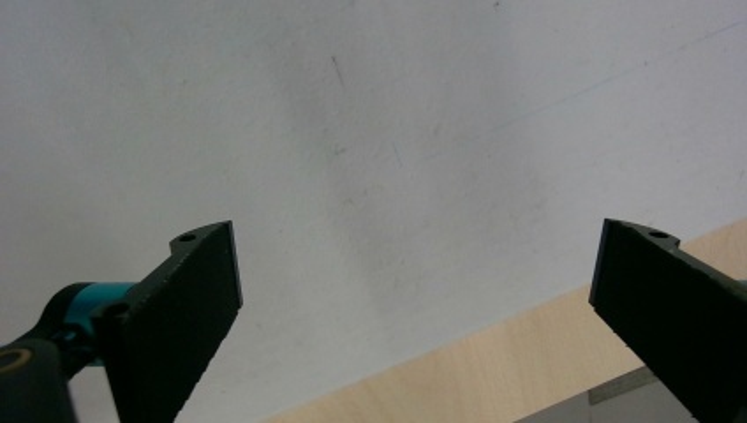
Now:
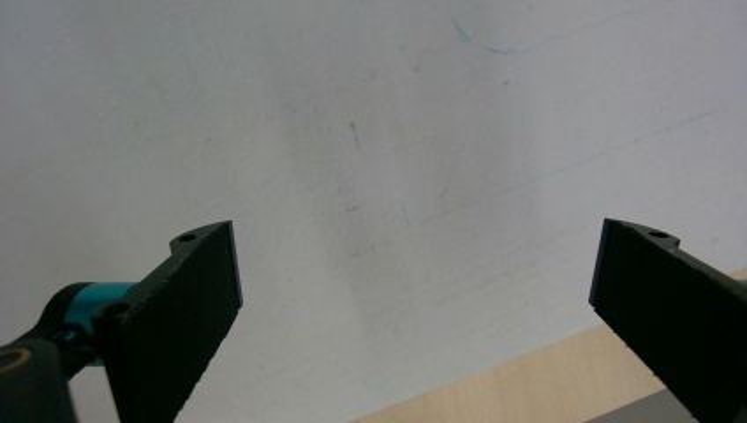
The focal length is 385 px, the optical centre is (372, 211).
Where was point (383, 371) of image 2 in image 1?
[387, 327]
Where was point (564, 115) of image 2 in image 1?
[563, 38]
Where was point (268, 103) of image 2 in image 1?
[244, 39]
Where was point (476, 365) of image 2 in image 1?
[486, 319]
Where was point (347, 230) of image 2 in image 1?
[338, 174]
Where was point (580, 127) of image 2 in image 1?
[582, 51]
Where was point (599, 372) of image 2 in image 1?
hidden
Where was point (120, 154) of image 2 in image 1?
[95, 101]
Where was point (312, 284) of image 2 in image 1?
[305, 235]
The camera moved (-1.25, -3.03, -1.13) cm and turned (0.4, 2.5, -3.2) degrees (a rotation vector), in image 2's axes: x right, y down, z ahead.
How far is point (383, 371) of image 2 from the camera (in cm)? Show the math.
In image 1: (387, 327)
Lens distortion: small
With the camera's turn undone = (387, 327) rotated by (-0.4, -2.5, 3.2) degrees = (364, 330)
Shift in y = 330 - 371 = -41 px
Pixels from centre = 330 - 211 = 119 px
Depth = (focal length * move down - pixels from centre * move ahead) / shift = (385 * (-3.03) - 119 * (-1.13)) / (-41) = (-1166.55 - (-134.47)) / (-41) = -1032.08 / (-41) = 25.2 cm
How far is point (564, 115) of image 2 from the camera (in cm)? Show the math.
In image 1: (563, 38)
Lens distortion: small
With the camera's turn undone = (563, 38) rotated by (-0.4, -2.5, 3.2) degrees = (551, 55)
Shift in y = 55 - 115 = -60 px
Pixels from centre = 55 - 211 = -156 px
Depth = (focal length * move down - pixels from centre * move ahead) / shift = (385 * (-3.03) - (-156) * (-1.13)) / (-60) = (-1166.55 - 176.28) / (-60) = -1342.83 / (-60) = 22.4 cm
